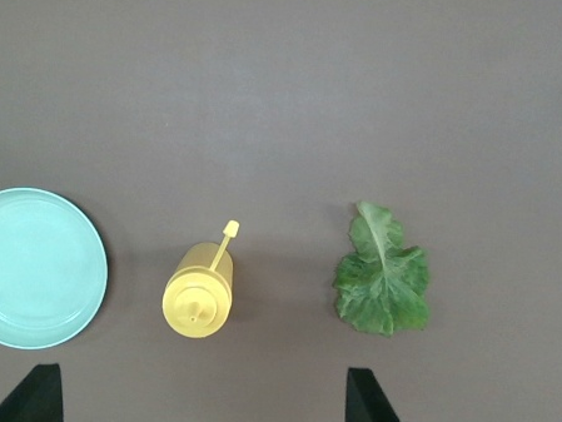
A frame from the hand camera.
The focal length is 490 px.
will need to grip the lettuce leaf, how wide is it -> 11.0 cm
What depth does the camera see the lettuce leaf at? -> 57.2 cm
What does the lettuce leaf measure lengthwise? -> 15.5 cm
